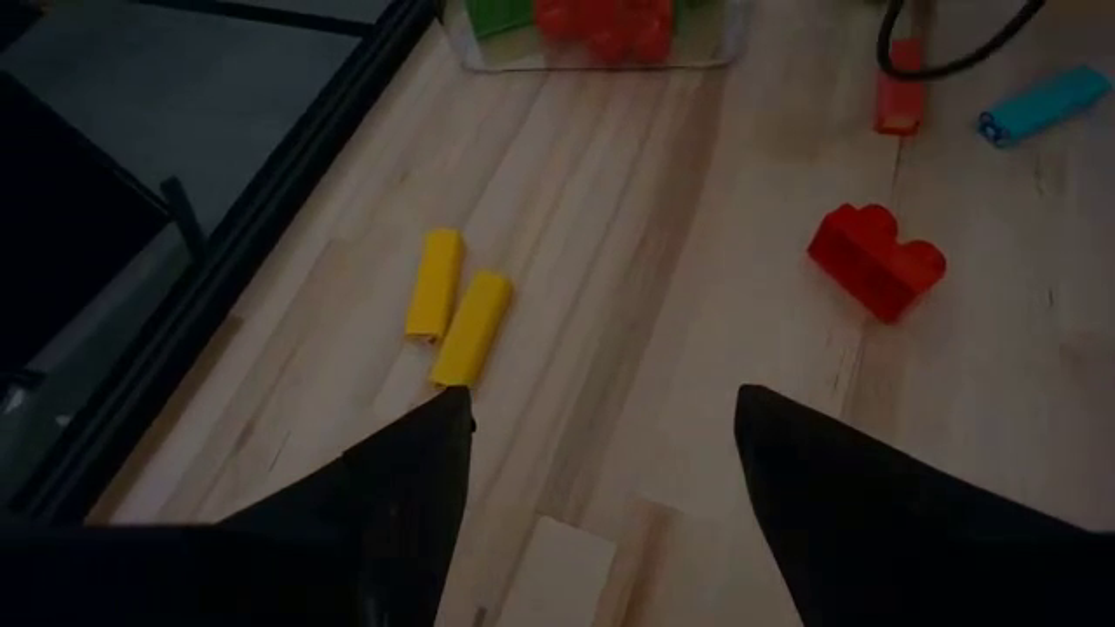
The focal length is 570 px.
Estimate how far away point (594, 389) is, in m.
0.32
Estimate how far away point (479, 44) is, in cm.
46.8
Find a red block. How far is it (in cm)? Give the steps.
Location: (875, 262)
Endpoints: (828, 213), (920, 295)
Size in pixels = sqrt((920 - 828)^2 + (295 - 213)^2) = 123 px
True size ≈ 6.4 cm
Distance = focal length * true size / size in pixels = 570 * 6.4 / 123 = 29.7 cm
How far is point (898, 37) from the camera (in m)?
0.41
